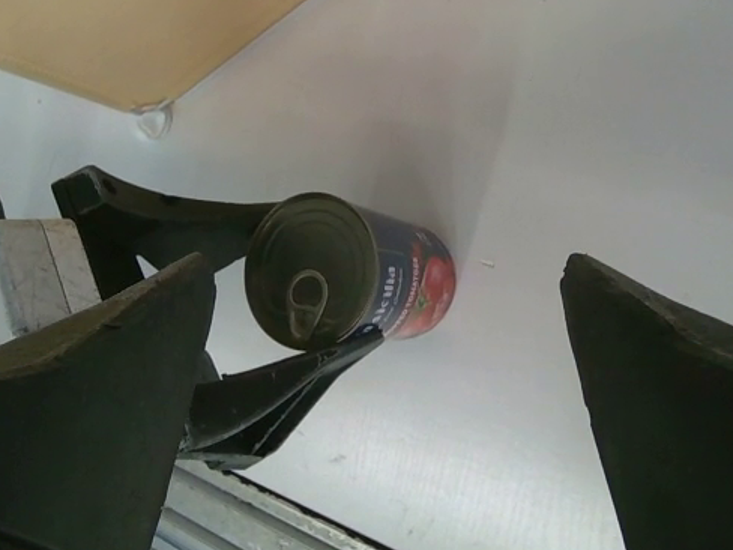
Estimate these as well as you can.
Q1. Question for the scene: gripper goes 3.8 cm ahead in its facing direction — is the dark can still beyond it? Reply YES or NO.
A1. YES

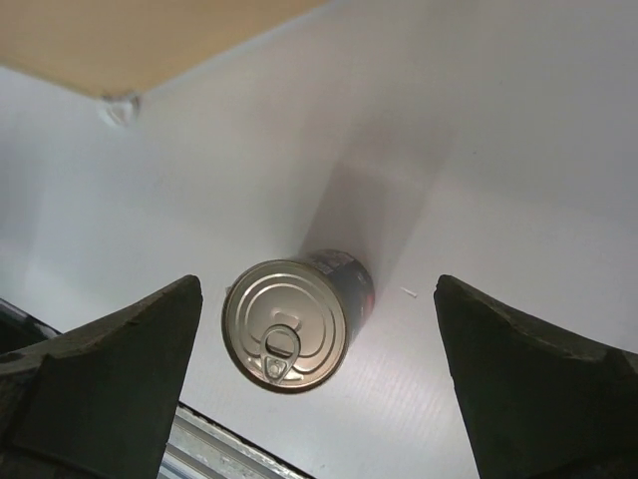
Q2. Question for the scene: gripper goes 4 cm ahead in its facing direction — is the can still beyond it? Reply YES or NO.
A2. NO

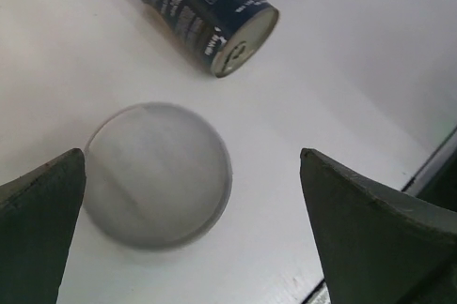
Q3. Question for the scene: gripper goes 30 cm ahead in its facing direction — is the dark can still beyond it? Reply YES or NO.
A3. NO

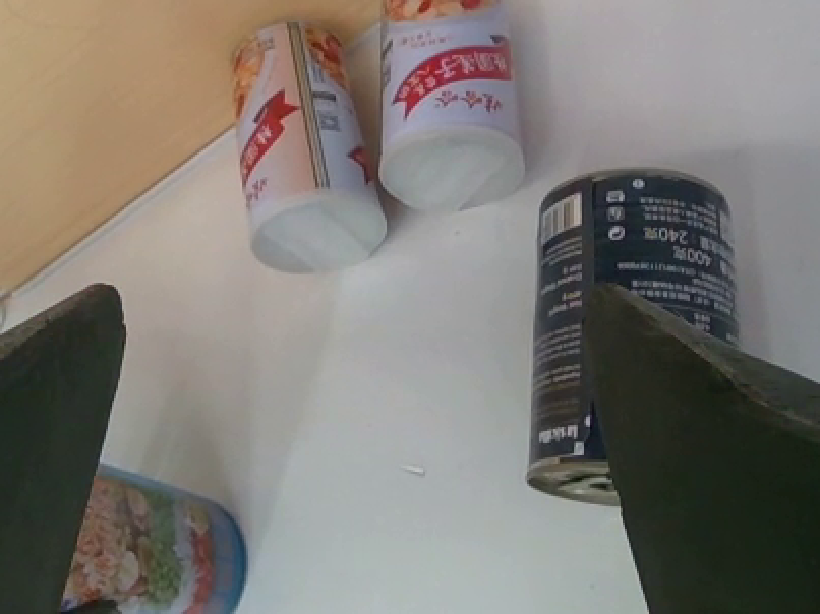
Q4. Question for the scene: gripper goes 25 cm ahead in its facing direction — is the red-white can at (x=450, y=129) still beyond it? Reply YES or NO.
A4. NO

